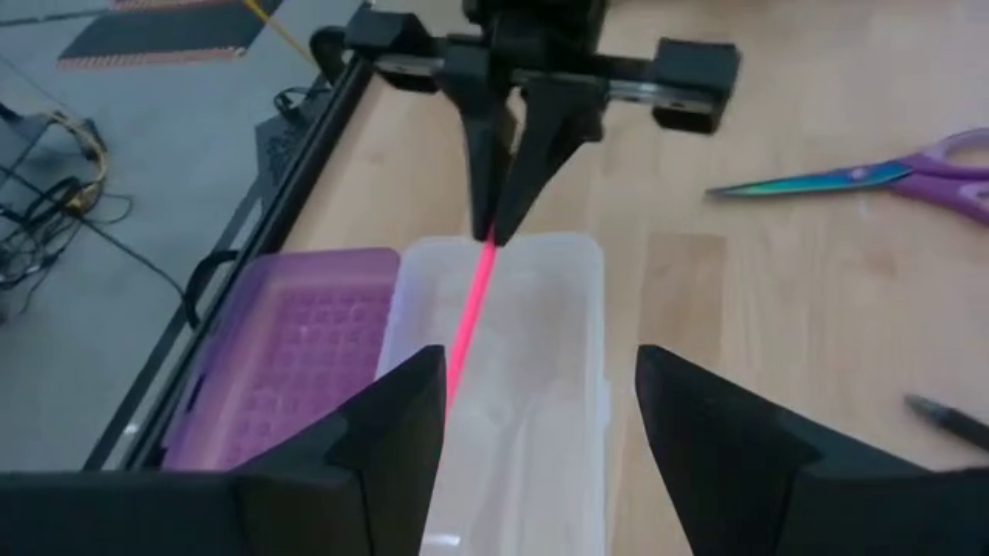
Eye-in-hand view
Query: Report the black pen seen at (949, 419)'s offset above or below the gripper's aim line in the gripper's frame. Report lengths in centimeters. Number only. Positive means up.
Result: -8.7
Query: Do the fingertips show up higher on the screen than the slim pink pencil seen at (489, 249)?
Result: no
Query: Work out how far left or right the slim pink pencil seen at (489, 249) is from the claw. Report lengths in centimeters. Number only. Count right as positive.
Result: -1.5
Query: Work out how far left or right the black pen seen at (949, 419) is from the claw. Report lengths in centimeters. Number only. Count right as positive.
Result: 20.6
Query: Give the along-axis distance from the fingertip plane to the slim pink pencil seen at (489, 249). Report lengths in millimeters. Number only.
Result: 131
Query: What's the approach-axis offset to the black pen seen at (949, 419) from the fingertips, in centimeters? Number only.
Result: 10.6
